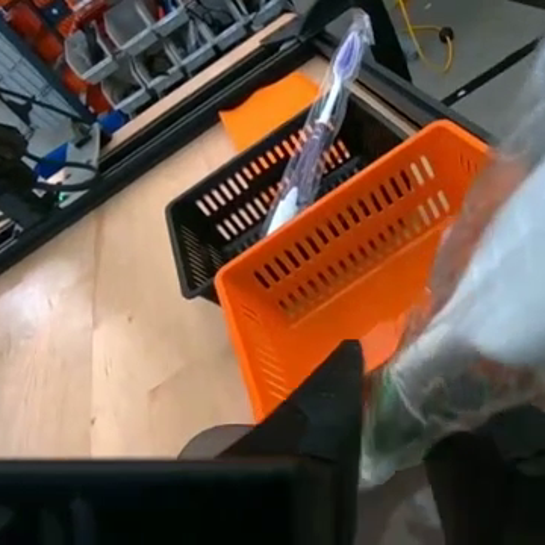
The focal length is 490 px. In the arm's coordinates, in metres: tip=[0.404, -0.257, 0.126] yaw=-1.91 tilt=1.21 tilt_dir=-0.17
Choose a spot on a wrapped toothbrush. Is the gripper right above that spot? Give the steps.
Wrapped toothbrush: pixel (456, 356)
Spot straight below the gripper: (499, 533)
Offset right in the picture ~ 0.020 m, after correcting for the viewing angle (in raw pixels, the point is left of the landing spot)
Offset up in the picture ~ -0.023 m, after correcting for the viewing angle (in raw pixels, the point is above the landing spot)
Picture right, in the arm's axes = (cos(yaw), sin(yaw)) = (cos(-1.91), sin(-1.91)) = (-0.333, -0.943)
Picture up, in the arm's axes = (-sin(yaw), cos(yaw)) = (0.943, -0.333)
Move = offset right * picture right + offset up * picture up = 0.020 * (-0.333, -0.943) + (-0.023) * (0.943, -0.333) = (-0.028, -0.011) m
New position = tip + move = (0.404, -0.257) + (-0.028, -0.011) = (0.376, -0.268) m
Length of the move = sqrt((-0.028)**2 + (-0.011)**2) = 0.030 m
Lined up (within 0.02 m)? 0.030 >= 0.02, so no
